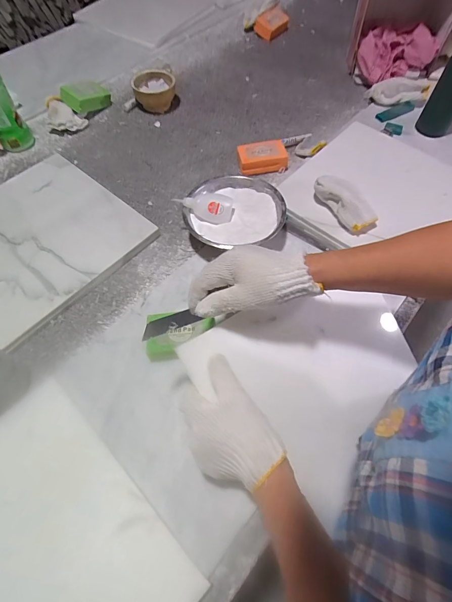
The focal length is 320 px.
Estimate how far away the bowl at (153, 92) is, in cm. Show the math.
Edge pixels: (153, 69), (153, 113)
True span ≈ 10.4 cm
Apparent span = 113 - 69 = 44 px
Depth = focal length × true span / apparent span = 320 × 10.4 / 44 = 75.6 cm
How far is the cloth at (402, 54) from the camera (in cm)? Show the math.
Edge pixels: (356, 63), (437, 39)
True span ≈ 20.6 cm
Apparent span = √((437 - 356)² + (63 - 39)²) = 84 px
Depth = focal length × true span / apparent span = 320 × 20.6 / 84 = 78.5 cm
